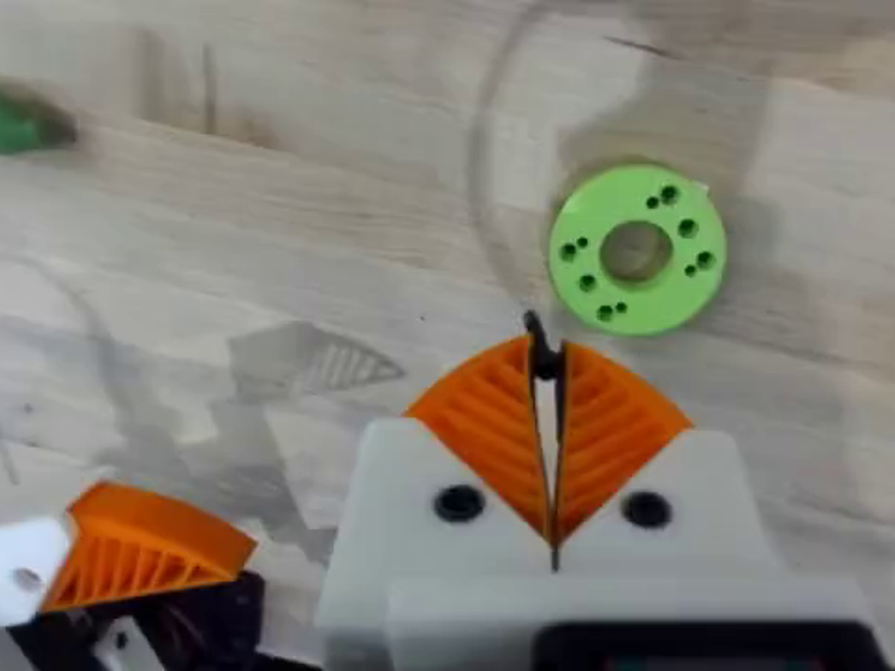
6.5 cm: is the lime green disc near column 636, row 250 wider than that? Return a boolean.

true

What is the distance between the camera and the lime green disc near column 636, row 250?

362 mm

